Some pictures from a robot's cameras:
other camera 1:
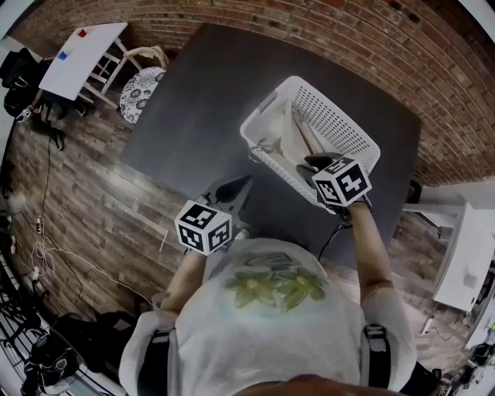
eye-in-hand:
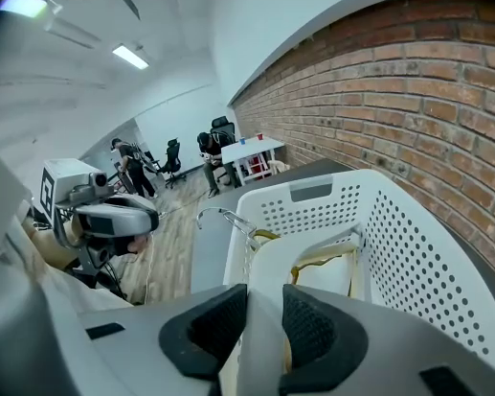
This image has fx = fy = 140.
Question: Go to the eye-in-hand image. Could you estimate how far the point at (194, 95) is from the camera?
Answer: 11.0 feet

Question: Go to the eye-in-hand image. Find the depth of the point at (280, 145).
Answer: 4.3 feet

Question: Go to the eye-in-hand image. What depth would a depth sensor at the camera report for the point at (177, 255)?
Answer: 5.1 feet

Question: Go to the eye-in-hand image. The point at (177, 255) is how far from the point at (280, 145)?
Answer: 5.4 feet

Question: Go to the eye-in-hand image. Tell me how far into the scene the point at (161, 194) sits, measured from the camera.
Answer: 11.6 feet

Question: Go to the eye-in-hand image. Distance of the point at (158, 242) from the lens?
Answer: 6.2 feet

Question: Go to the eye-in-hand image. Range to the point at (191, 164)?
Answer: 13.5 feet

